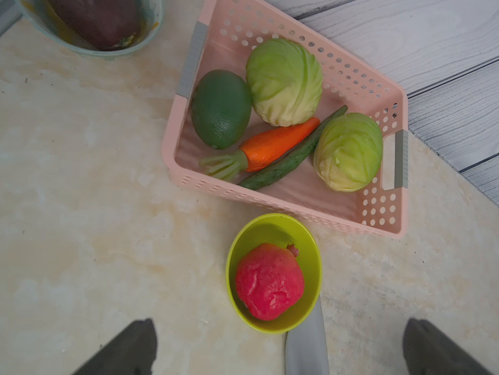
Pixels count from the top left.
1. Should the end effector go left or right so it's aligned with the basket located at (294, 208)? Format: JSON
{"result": "right"}
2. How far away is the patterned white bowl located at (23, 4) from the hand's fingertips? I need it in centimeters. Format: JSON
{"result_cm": 30.1}
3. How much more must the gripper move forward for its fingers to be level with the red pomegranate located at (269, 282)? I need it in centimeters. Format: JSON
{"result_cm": 11.7}
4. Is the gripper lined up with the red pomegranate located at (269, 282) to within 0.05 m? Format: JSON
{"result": false}
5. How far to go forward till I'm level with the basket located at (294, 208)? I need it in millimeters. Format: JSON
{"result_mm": 169}
